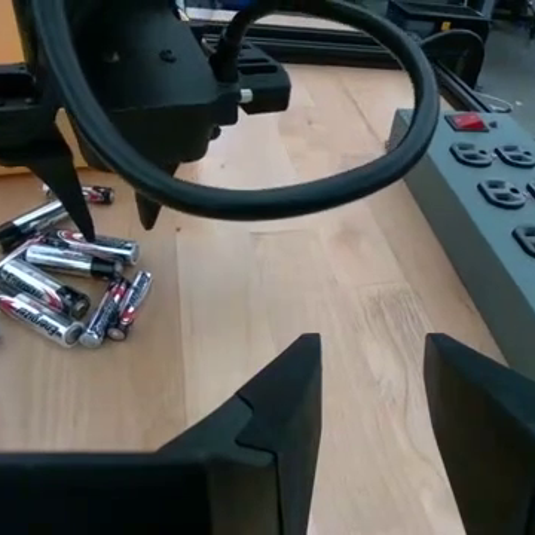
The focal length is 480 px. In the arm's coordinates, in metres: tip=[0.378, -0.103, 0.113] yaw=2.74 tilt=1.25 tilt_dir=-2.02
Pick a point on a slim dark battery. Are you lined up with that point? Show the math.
Slim dark battery: pixel (9, 235)
Going straight down, the gripper lands: below the image
Gap right in the image ≈ -0.179 m
Gap up in the image ≈ 0.149 m
Image right, in the arm's axes = (cos(yaw), sin(yaw)) = (cos(2.74), sin(2.74)) = (-0.920, 0.391)
Image up, in the arm's axes = (-sin(yaw), cos(yaw)) = (-0.391, -0.920)
Move = gap right × image right + gap up × image up = -0.179 × (-0.920, 0.391) + 0.149 × (-0.391, -0.920) = (0.106, -0.207) m
New position = tip + move = (0.378, -0.103) + (0.106, -0.207) = (0.484, -0.310) m
Length of the move = √(0.106² + (-0.207)²) = 0.233 m
Lined up (within 0.02 m)? 0.233 ≥ 0.02, so no
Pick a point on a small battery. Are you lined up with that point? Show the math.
Small battery: pixel (52, 324)
Going straight down, the gripper lands: below the image
Gap right in the image ≈ -0.131 m
Gap up in the image ≈ 0.088 m
Image right, in the arm's axes = (cos(yaw), sin(yaw)) = (cos(2.74), sin(2.74)) = (-0.920, 0.391)
Image up, in the arm's axes = (-sin(yaw), cos(yaw)) = (-0.391, -0.920)
Move = gap right × image right + gap up × image up = -0.131 × (-0.920, 0.391) + 0.088 × (-0.391, -0.920) = (0.086, -0.132) m
New position = tip + move = (0.378, -0.103) + (0.086, -0.132) = (0.464, -0.235) m
Length of the move = √(0.086² + (-0.132)²) = 0.158 m
Lined up (within 0.02 m)? 0.158 ≥ 0.02, so no
